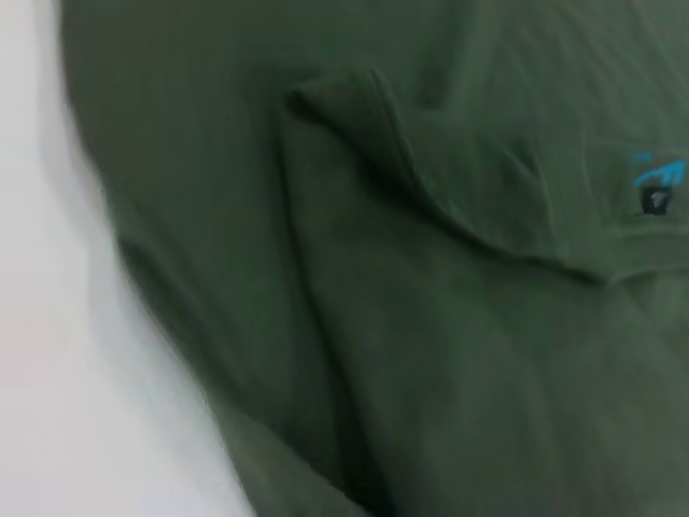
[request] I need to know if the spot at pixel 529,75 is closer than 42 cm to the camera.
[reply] Yep.
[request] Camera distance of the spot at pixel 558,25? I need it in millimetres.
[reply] 359 mm.
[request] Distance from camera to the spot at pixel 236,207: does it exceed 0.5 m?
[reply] Nope.
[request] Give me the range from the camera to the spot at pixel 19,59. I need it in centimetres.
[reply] 20.8 cm.
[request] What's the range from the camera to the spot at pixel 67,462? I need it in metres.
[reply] 0.166 m.
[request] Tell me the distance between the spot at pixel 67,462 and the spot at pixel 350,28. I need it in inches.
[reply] 7.9 in.
